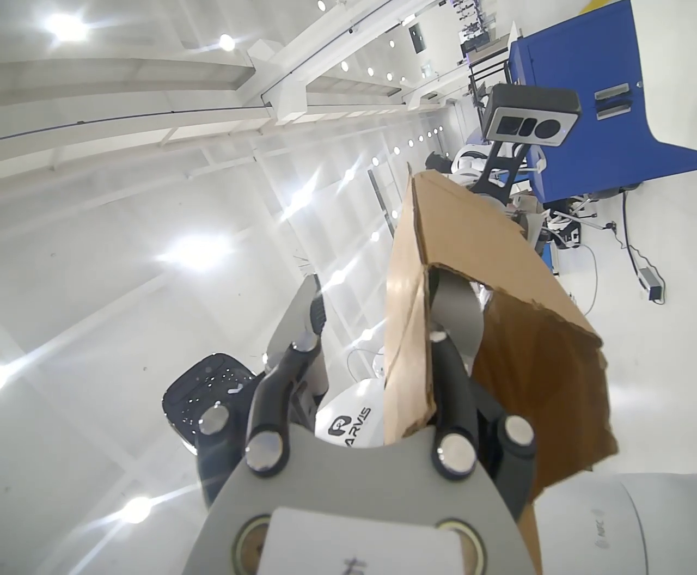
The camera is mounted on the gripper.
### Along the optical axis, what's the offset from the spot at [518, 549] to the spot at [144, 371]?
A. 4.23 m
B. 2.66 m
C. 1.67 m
B

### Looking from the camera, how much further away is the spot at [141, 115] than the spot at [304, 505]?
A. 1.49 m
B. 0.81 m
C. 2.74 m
C

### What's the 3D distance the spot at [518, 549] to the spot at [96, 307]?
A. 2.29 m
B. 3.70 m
B

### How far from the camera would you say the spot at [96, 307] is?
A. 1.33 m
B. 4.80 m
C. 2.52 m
C

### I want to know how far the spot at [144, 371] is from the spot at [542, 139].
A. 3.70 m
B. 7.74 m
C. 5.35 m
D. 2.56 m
A

